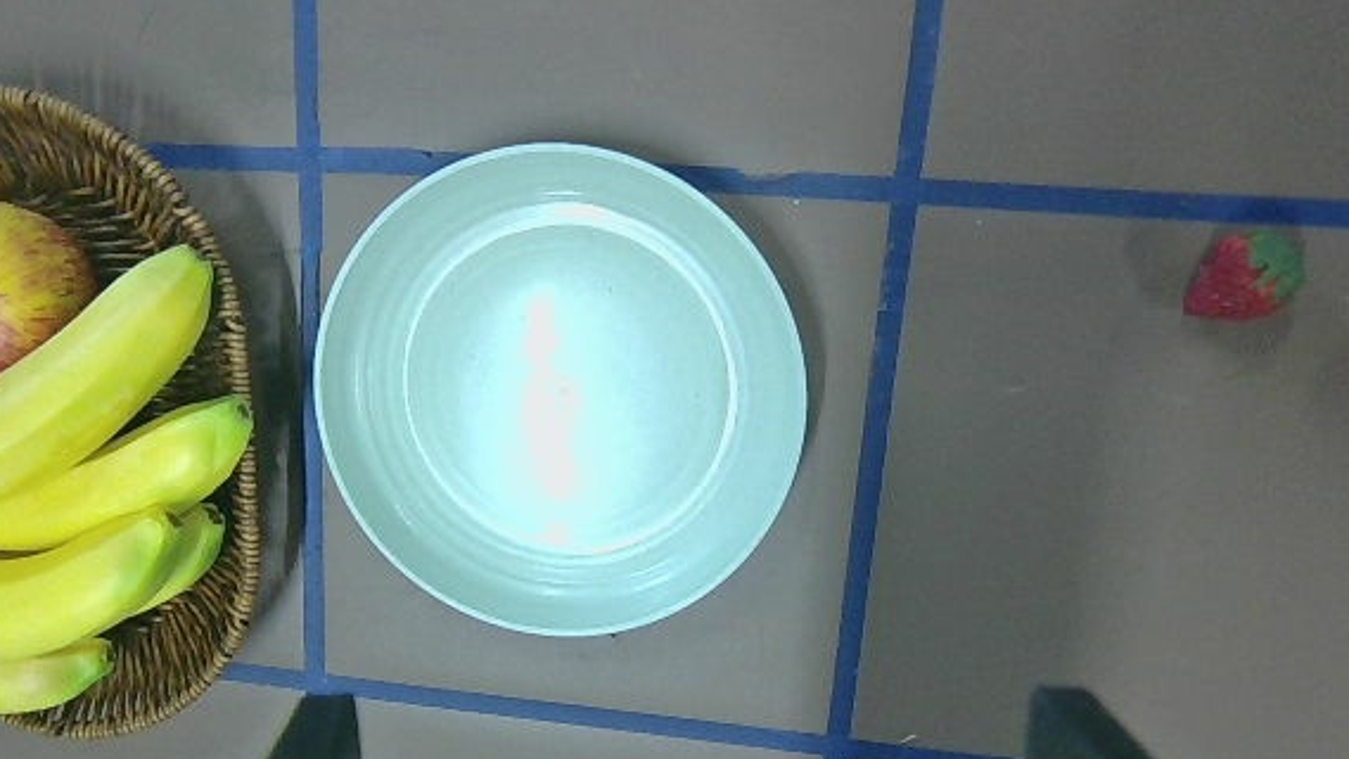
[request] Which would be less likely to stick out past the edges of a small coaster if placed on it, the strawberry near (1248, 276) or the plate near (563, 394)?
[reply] The strawberry
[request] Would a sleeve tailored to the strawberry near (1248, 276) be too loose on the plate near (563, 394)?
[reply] No
